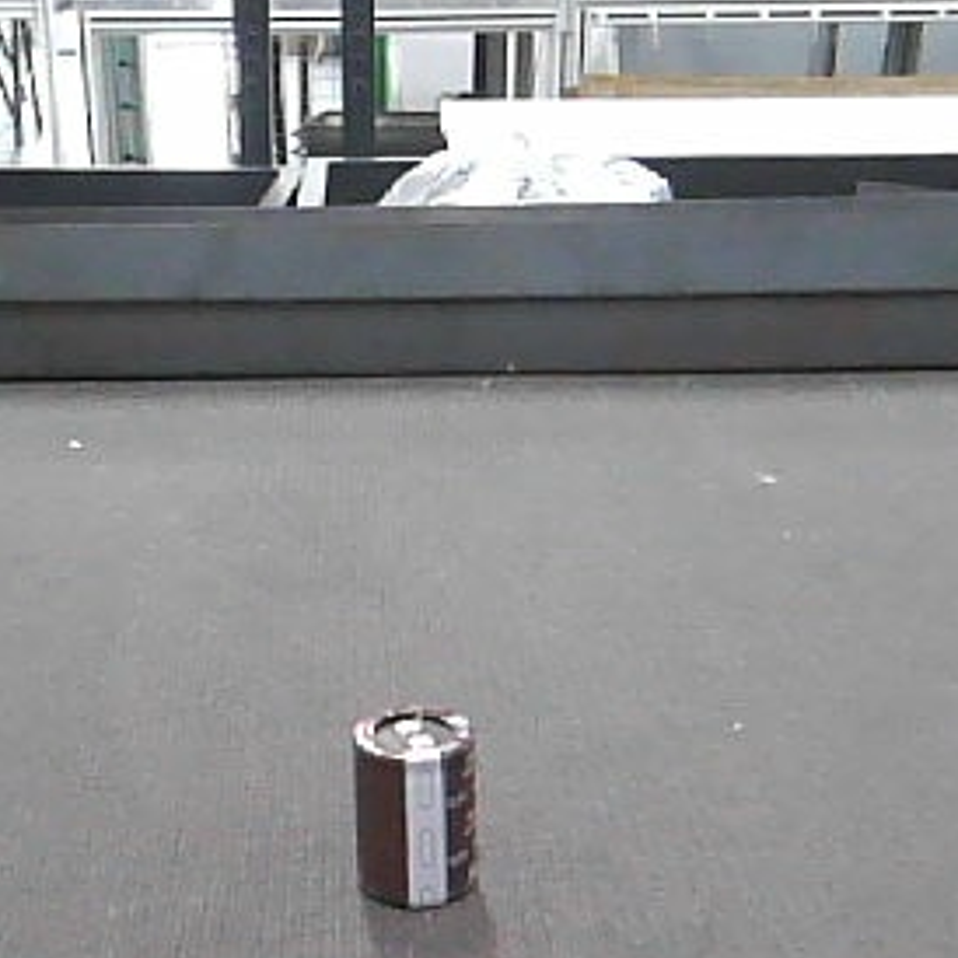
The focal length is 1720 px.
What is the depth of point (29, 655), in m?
0.56
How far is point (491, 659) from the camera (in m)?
0.56
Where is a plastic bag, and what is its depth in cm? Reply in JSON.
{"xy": [498, 176], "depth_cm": 161.3}
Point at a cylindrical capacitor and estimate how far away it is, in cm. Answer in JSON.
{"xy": [410, 753], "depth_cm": 40.5}
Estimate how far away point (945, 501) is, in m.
0.69
